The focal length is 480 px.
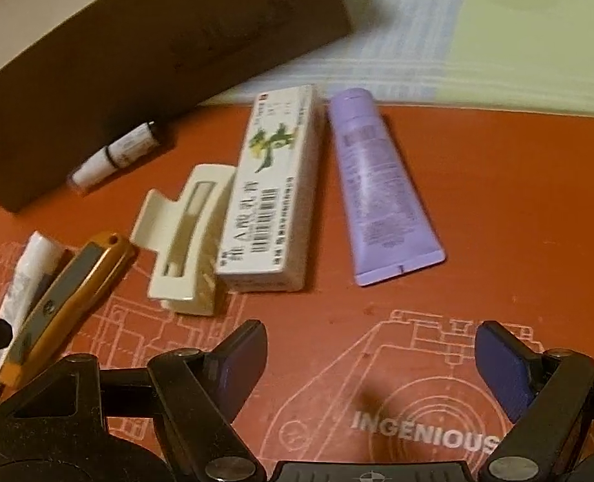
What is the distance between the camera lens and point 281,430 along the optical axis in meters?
0.223

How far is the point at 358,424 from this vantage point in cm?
21.1

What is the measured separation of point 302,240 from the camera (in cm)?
25.5

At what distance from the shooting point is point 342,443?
0.209 meters

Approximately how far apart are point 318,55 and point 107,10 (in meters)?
0.154

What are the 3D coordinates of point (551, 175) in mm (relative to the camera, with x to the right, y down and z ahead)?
(134, -34, 230)

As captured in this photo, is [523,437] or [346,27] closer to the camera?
[523,437]

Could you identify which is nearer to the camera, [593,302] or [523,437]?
[523,437]

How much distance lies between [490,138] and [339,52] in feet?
0.437

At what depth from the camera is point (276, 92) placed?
0.295 meters

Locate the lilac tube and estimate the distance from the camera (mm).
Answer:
(379, 194), 245 mm

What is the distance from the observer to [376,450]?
0.664 ft

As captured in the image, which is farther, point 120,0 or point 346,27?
point 346,27

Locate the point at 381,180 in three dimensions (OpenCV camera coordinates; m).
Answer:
(0.043, -0.031, 0.247)

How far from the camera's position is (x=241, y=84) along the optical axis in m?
0.345

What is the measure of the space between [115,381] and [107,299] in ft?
0.742

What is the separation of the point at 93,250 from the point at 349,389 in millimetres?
186

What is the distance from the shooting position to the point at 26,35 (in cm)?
47.7
